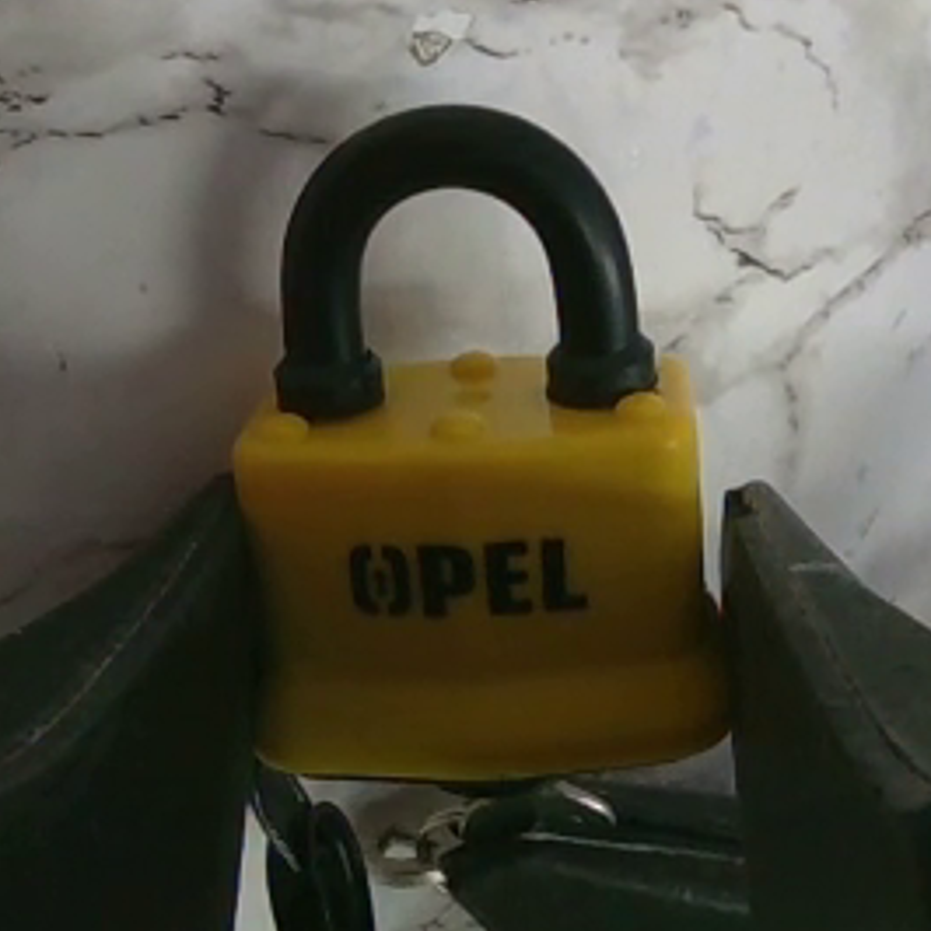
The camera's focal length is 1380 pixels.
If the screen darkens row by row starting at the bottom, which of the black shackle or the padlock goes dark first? The padlock
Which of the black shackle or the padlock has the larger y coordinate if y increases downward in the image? The padlock
